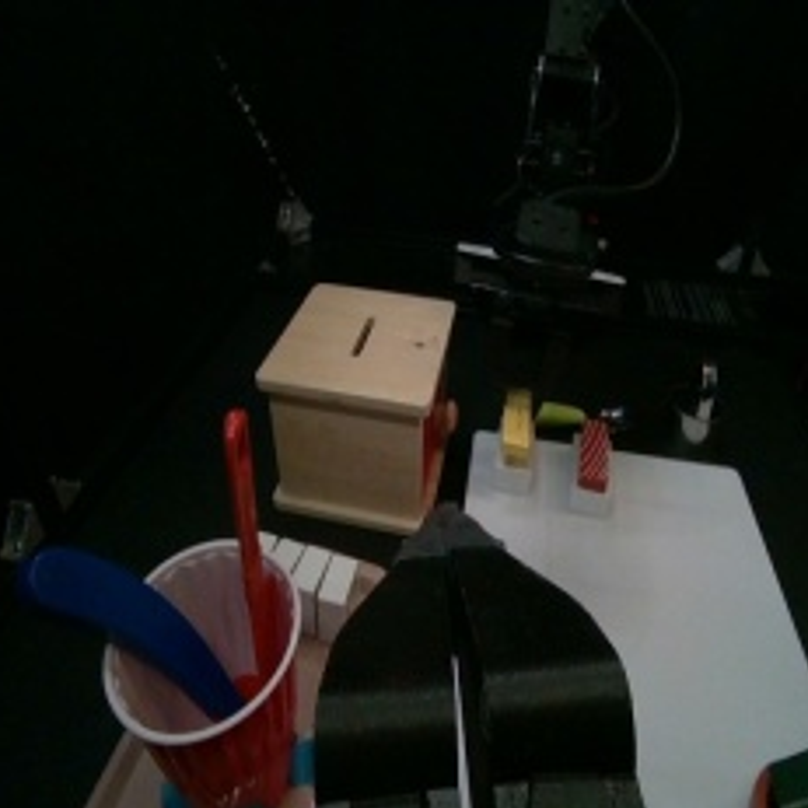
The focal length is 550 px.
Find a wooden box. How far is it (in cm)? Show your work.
Location: (362, 417)
Endpoints: (268, 394), (452, 420)
Size in the image = sqrt((452 - 268)^2 + (420 - 394)^2) = 186 px
Physical size ≈ 16.9 cm
Distance from the camera = focal length * physical size / size in the image = 550 * 16.9 / 186 = 50.0 cm
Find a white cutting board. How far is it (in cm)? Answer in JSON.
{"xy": [680, 578], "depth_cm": 46.3}
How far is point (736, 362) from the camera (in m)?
0.70
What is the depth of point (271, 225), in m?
0.94
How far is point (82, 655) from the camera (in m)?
0.42
